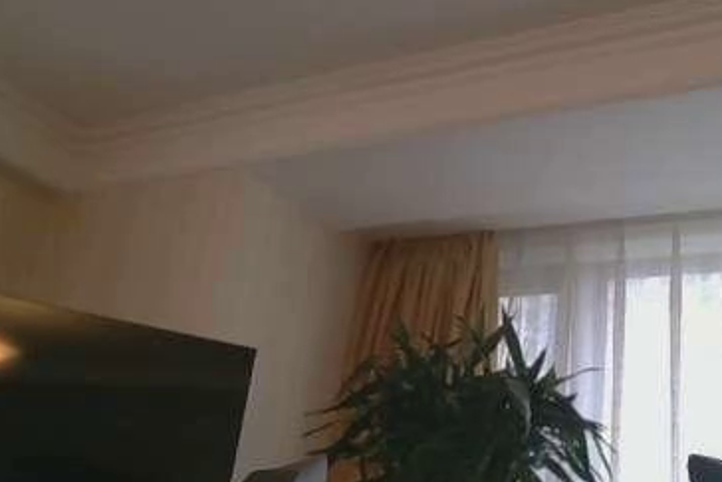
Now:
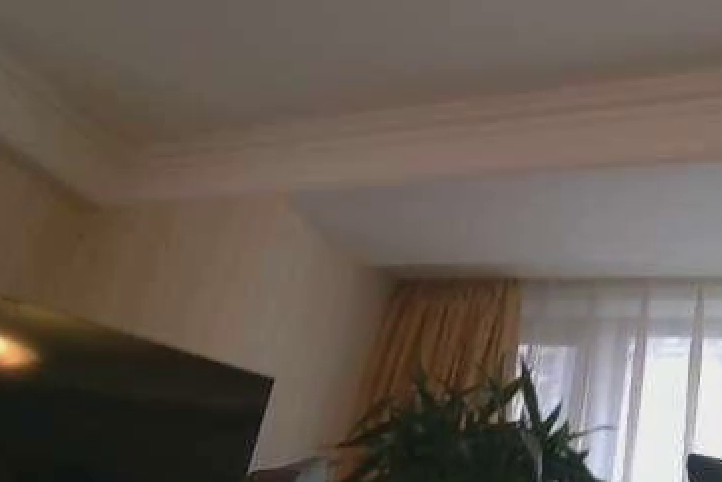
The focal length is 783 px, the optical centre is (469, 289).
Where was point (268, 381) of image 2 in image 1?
[251, 352]
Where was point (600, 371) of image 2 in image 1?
[581, 316]
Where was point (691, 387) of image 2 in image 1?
[673, 324]
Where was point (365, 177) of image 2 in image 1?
[330, 139]
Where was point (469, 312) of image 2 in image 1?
[447, 269]
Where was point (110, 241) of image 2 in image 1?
[76, 226]
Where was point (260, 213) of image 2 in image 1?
[227, 185]
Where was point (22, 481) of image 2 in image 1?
[11, 472]
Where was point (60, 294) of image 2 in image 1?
[31, 285]
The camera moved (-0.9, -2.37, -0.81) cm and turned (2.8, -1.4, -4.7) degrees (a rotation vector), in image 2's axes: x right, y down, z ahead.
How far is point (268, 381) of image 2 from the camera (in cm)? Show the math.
In image 1: (251, 352)
Lens distortion: small
With the camera's turn undone = (251, 352) rotated by (-2.8, 1.4, 4.7) degrees = (265, 373)
Disparity in y = 373 − 381 = -8 px, too small to triangulate
Depth ≈ 204.6 cm
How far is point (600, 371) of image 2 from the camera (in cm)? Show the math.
In image 1: (581, 316)
Lens distortion: small
With the camera's turn undone = (581, 316) rotated by (-2.8, 1.4, 4.7) degrees = (597, 364)
Disparity in y = 364 − 371 = -7 px, too small to triangulate
Depth ≈ 269.3 cm
